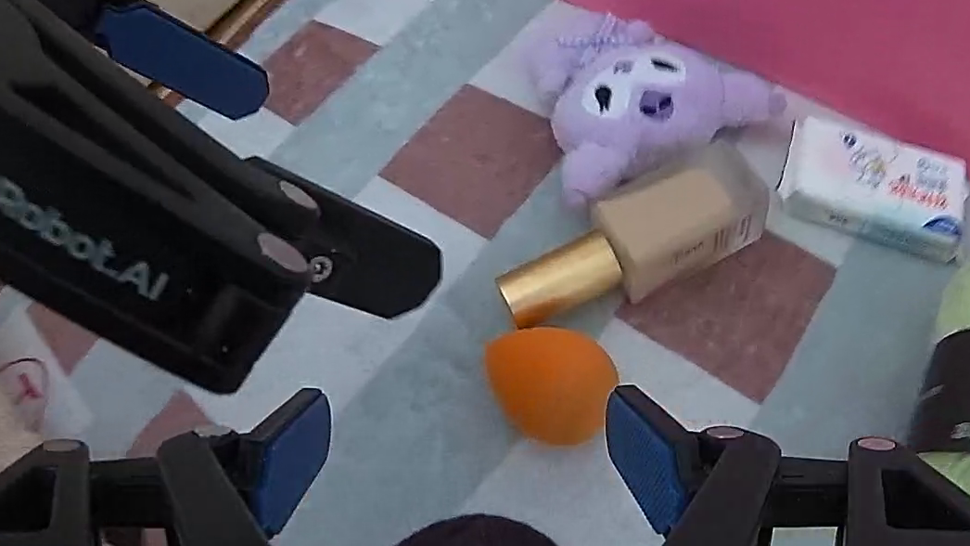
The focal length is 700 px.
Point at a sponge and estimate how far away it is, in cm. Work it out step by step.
Pixel: (546, 371)
Endpoints: (551, 327), (551, 446)
Size in the image = 446 - 327 = 119 px
True size ~ 4.1 cm
Distance from the camera = focal length * true size / size in the image = 700 * 4.1 / 119 = 24.1 cm
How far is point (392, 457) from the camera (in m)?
0.246
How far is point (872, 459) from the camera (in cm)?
8.0
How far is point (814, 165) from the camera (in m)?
0.247
